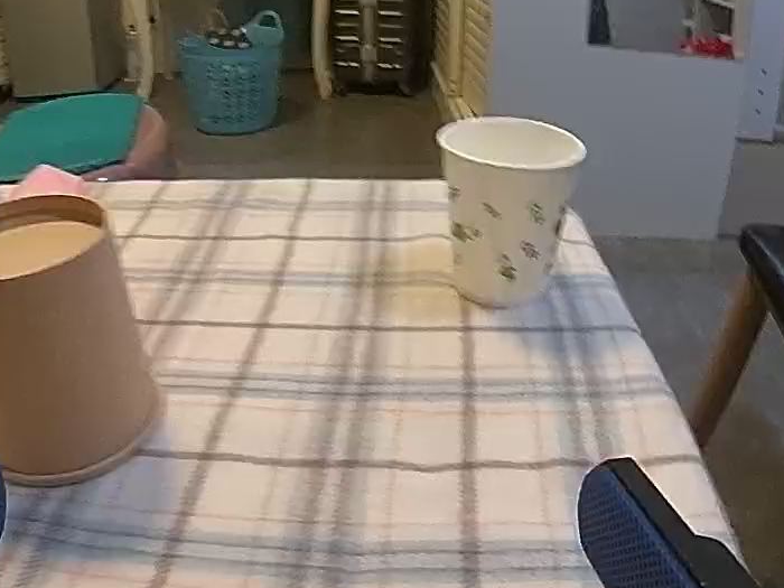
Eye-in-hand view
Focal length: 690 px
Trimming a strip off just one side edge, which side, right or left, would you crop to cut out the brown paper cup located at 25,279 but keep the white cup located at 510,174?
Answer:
left
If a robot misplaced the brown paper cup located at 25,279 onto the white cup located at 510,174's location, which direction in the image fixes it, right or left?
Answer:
left
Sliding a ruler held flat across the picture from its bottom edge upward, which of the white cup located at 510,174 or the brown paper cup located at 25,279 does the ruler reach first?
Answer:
the brown paper cup
